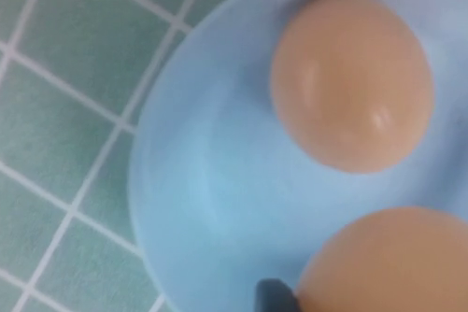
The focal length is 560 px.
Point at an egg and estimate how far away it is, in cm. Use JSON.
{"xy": [352, 90], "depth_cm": 15.1}
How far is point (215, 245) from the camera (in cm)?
20.3
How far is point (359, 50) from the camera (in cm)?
15.2
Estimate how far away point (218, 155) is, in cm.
20.3
